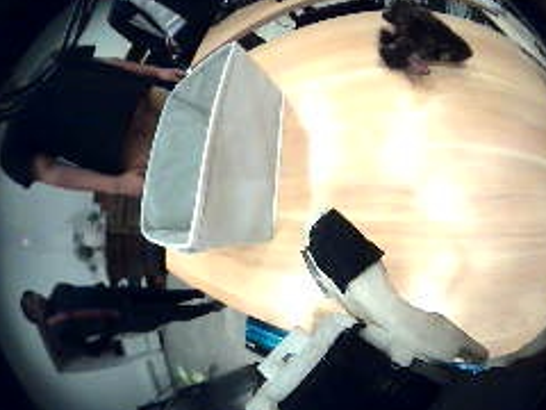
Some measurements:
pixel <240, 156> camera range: 23 cm.
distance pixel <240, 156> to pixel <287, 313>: 27 cm.
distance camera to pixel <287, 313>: 27 cm.
